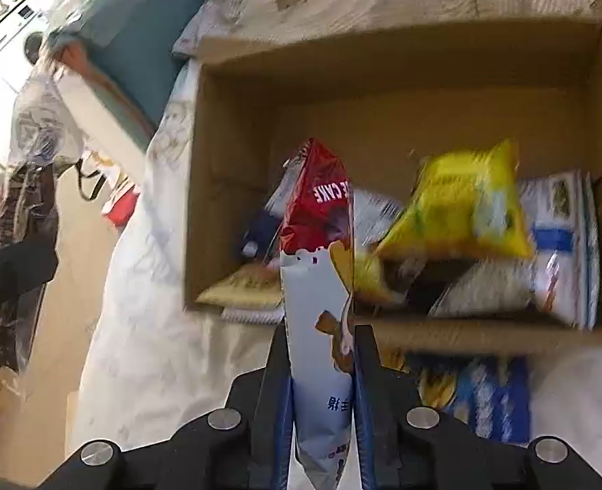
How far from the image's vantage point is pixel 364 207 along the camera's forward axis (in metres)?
0.27

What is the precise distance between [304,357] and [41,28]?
3.11 metres

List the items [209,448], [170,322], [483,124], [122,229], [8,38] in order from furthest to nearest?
[8,38] → [122,229] → [170,322] → [483,124] → [209,448]

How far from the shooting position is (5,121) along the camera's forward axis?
2062 millimetres

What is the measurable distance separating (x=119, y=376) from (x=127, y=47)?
0.47 meters

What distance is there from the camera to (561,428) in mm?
210

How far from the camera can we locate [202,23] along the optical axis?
2.256ft

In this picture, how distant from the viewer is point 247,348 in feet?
1.11

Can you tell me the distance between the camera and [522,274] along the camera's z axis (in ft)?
0.71

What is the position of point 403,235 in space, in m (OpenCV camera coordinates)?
(0.058, -0.005, 0.231)

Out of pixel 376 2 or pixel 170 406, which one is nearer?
pixel 170 406

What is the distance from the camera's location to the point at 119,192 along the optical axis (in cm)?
126.5

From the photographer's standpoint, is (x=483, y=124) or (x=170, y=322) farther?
(x=170, y=322)

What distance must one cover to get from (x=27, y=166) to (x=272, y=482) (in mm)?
158

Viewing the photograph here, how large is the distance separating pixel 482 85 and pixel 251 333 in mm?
270

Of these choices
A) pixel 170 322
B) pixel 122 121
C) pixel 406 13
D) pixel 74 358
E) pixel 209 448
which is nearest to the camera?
pixel 209 448

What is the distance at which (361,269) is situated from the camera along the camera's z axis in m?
0.25

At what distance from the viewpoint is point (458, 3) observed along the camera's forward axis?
0.42 meters

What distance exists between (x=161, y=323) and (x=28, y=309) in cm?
24.7

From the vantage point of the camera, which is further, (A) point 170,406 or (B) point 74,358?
(B) point 74,358

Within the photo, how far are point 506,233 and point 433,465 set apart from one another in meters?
0.16

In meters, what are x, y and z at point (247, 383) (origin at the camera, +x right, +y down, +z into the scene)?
(-0.013, 0.032, 0.094)

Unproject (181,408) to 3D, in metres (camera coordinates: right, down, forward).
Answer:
(-0.102, 0.138, 0.327)
